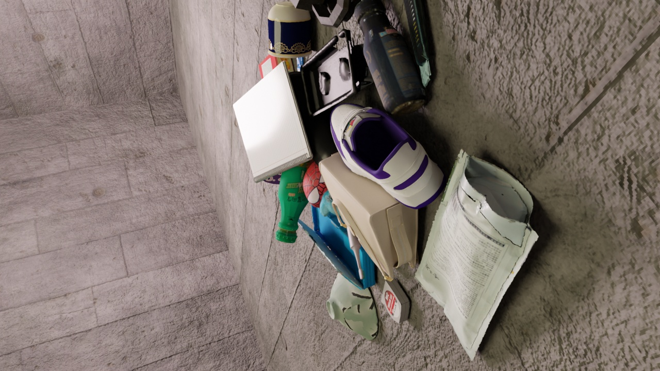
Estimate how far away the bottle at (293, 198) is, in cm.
96.3
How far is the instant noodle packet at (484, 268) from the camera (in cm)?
58.0
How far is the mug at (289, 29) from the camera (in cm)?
90.6
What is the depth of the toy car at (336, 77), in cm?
74.2
